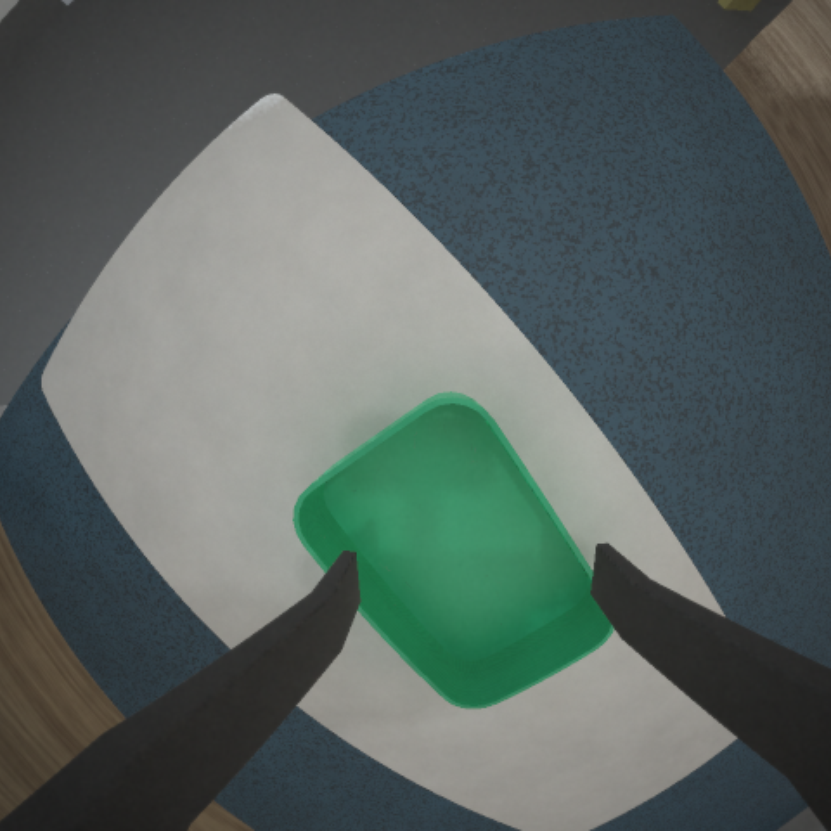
- end effector to the spot at pixel (596, 828) axial: 82 mm.
- tool tip to the tray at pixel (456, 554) along axis: 69 mm.
- the tray left/right from fingers: Left by 5 mm.
- the spot at pixel (596, 828) L/R of the fingertips: Right.
- the spot at pixel (340, 283) left/right of gripper: Left.
